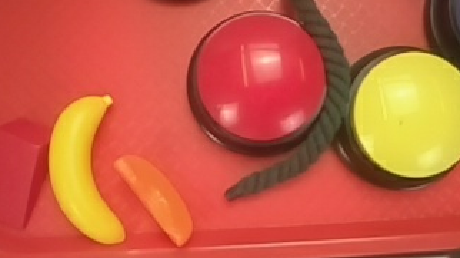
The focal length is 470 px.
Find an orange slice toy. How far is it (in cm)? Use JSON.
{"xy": [153, 198], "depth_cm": 27.0}
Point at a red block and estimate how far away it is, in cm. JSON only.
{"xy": [16, 171], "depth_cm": 27.3}
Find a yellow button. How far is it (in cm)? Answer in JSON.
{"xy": [412, 113], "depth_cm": 26.6}
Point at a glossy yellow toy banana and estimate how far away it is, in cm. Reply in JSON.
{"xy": [83, 166], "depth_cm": 26.9}
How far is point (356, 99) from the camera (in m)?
0.266
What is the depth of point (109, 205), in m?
0.284
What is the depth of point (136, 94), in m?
0.290
